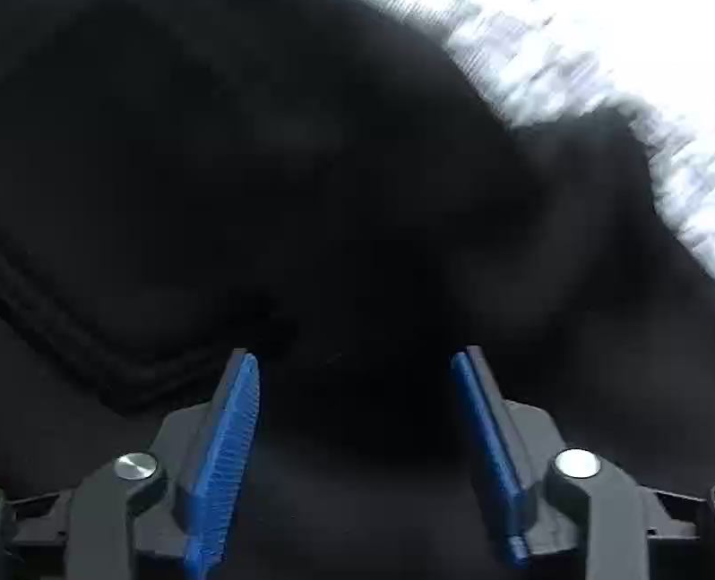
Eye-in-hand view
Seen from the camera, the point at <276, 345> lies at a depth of 0.15 m.
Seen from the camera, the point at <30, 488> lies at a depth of 0.11 m.
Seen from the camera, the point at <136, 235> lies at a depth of 0.14 m.
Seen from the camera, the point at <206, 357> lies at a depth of 0.14 m.
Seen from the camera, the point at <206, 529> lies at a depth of 0.07 m.
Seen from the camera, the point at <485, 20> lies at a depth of 0.25 m.
